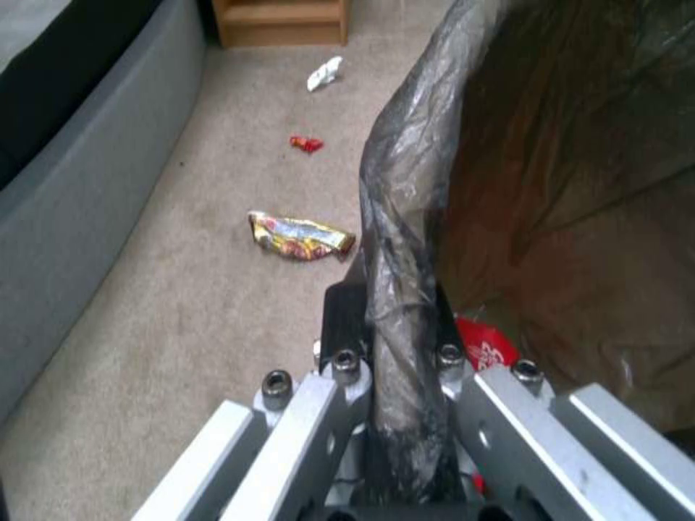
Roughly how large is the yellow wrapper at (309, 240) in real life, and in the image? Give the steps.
Real size ≈ 19.1 cm
Endpoints: (252, 230), (350, 248)
Size in the image = √((350 - 252)² + (248 - 230)²) = 100 px
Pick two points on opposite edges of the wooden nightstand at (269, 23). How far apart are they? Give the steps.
Real size ≈ 41.8 cm
Endpoints: (217, 23), (347, 23)
Size in the image = 347 - 217 = 130 px
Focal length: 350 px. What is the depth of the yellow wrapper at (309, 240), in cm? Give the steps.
Depth = focal length × real size / size in the image = 350 × 19.1 / 100 = 66.9 cm
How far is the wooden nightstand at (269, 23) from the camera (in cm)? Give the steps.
Depth = focal length × real size / size in the image = 350 × 41.8 / 130 = 112.5 cm
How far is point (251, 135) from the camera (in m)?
0.903
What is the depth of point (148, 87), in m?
0.768
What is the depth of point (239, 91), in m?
1.017
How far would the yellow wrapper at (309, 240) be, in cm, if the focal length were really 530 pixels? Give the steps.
Depth = focal length × real size / size in the image = 530 × 19.1 / 100 = 101.2 cm
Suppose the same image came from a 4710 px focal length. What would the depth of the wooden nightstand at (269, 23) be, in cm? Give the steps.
Depth = focal length × real size / size in the image = 4710 × 41.8 / 130 = 1514.4 cm
